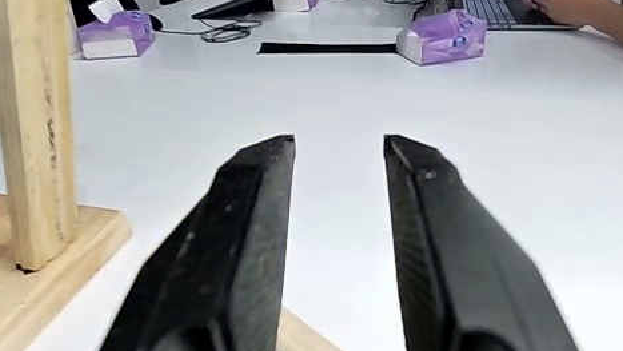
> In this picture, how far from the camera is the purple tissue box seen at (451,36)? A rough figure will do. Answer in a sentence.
From the viewpoint of this photo, the purple tissue box seen at (451,36) is 61 centimeters away.
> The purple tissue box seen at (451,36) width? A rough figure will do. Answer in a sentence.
The width across the purple tissue box seen at (451,36) works out to 7 centimeters.
